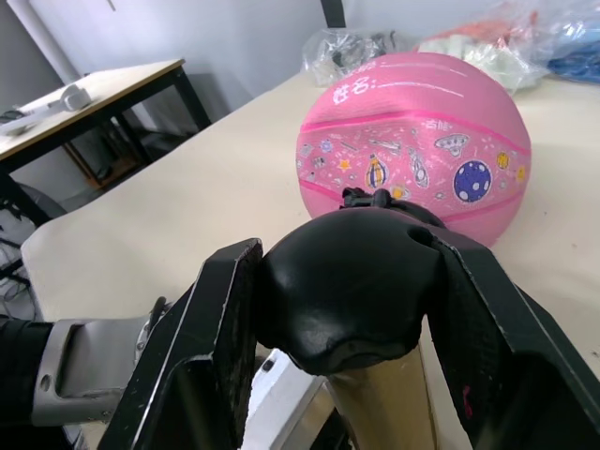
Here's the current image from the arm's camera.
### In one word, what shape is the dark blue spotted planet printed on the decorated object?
Round

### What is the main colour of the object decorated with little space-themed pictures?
Pink

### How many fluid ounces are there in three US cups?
Three US cups contain 24 US fluid ounces.

### Estimate how far from the lens the spot near (x=341, y=287) is. A rough figure will do. Reply in plain English.
7 cm from the camera.

### Identify whichever of the spot at (x=445, y=98) and the spot at (x=112, y=310) lies farther from the camera. Reply in plain English.
The spot at (x=112, y=310), by depth.

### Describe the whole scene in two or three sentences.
A black gripper reaches over a pale tabletop, with a smooth, rounded black object between its fingers. Behind it sits a decorated item with printed patterns and writing, and some clear plastic bags lie farther back. Another table stands near a light wall on the left.

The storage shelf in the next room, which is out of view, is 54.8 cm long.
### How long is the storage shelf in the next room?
54.8 cm

### Tell me the distance from the camera to the spot at (x=325, y=324). A rough figure will do. Reply in plain English.
The depth is 7 cm.

